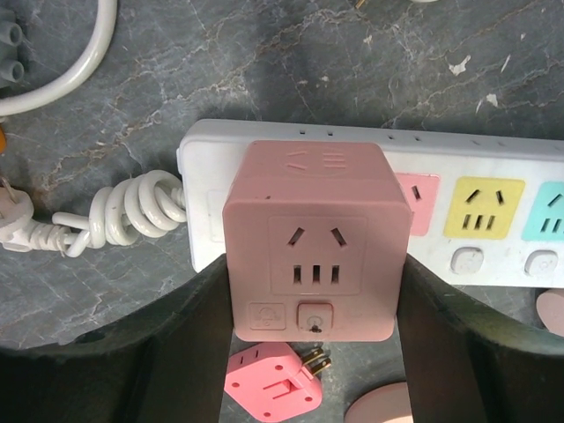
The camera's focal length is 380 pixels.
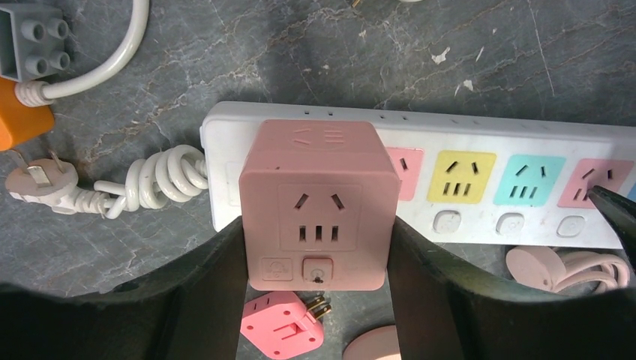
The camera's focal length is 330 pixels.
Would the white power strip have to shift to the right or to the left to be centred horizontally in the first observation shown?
Left.
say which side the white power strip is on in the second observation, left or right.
Right.
